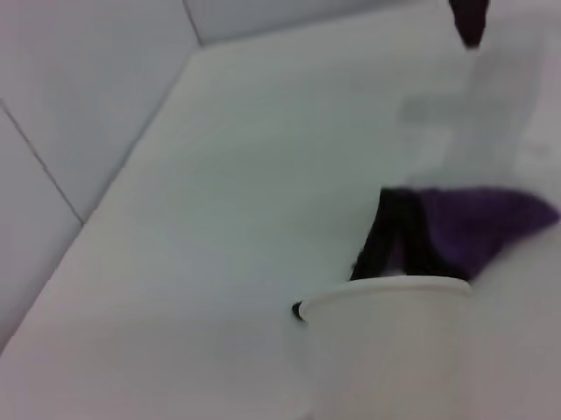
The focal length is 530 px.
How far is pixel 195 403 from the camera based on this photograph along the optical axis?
33.2 centimetres

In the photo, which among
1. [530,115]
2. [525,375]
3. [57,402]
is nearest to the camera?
[525,375]

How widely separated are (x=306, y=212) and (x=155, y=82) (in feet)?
1.09

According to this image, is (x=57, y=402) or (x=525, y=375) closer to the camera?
(x=525, y=375)

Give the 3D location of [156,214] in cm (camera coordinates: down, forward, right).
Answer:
(0.2, 50.2, -11.1)

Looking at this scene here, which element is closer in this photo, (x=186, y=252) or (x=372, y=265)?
(x=372, y=265)

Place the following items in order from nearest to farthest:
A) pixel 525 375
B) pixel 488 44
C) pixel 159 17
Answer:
1. pixel 525 375
2. pixel 488 44
3. pixel 159 17

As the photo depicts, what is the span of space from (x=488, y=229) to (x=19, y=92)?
0.39 m

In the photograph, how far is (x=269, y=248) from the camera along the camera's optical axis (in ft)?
1.39

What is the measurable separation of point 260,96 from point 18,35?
26.5cm

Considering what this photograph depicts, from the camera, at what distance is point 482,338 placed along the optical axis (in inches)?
12.43

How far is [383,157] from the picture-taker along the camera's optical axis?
1.566ft

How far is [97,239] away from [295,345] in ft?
0.79

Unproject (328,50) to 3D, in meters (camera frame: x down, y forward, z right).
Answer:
(-0.206, 0.680, 0.068)

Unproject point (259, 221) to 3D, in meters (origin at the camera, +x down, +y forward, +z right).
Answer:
(0.008, 0.454, -0.014)

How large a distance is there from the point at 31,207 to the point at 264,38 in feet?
1.44

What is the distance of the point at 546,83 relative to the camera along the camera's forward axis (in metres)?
0.50

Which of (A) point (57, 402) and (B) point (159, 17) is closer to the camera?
(A) point (57, 402)

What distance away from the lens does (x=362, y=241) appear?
15.90 inches

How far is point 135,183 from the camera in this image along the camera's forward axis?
21.86 inches

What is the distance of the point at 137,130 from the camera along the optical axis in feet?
2.06

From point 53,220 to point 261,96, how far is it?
0.902 feet

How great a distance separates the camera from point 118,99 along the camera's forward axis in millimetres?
597
